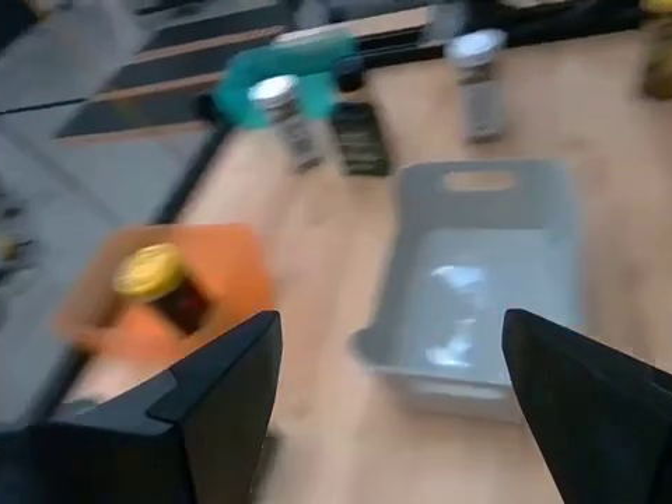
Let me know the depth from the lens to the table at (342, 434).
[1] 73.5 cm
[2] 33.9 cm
2
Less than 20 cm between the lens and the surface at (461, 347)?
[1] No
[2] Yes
1
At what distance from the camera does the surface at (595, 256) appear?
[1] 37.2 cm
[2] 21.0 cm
1
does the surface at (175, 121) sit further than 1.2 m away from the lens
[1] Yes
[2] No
1
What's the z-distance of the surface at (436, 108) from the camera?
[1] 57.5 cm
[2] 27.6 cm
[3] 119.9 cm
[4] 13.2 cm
1
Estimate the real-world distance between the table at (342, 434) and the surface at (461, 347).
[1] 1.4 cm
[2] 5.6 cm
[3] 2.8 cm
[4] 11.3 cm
4
